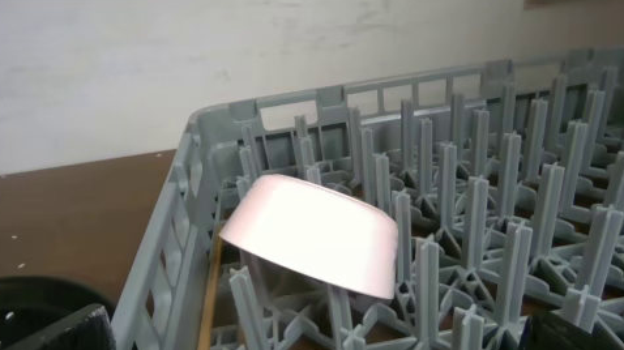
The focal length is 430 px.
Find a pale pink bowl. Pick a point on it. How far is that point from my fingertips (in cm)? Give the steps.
Where the fingertips would meet: pixel (310, 329), depth ≈ 9.5 cm
Pale pink bowl: pixel (307, 227), depth ≈ 23.6 cm
Forward = object depth − fingertip depth = 23.6 − 9.5 = 14.1 cm
Right of the fingertips ≈ -0.2 cm
Down from the fingertips ≈ -0.5 cm
Total distance = √(forward² + right² + down²) = √(14.1² + (-0.2)² + (-0.5)²) = 14.1 cm
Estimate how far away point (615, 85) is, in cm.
45.3
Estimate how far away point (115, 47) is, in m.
0.563
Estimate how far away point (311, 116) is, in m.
0.491
